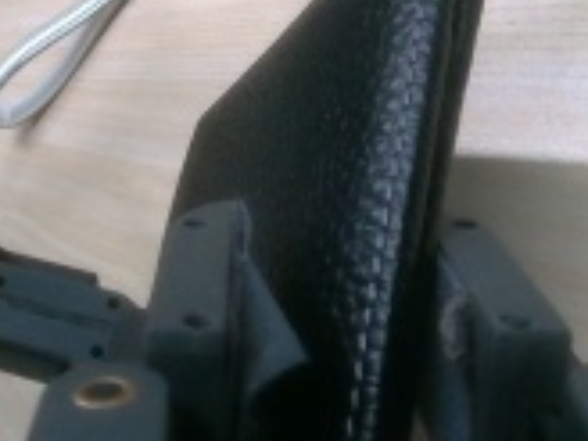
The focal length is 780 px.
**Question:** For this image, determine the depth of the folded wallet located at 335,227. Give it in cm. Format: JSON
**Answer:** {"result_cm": 9.3}

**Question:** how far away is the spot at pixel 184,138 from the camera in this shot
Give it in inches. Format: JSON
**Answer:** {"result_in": 9.2}

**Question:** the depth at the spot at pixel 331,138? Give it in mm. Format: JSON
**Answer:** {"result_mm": 103}

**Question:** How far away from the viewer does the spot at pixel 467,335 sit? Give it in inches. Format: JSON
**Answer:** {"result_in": 3.1}

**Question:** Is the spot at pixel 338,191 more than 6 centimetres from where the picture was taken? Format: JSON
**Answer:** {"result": true}

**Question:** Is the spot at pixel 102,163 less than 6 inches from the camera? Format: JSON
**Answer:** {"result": false}

